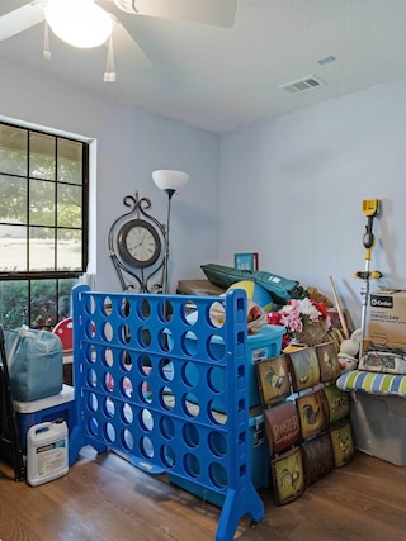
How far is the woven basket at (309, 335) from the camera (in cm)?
280.4
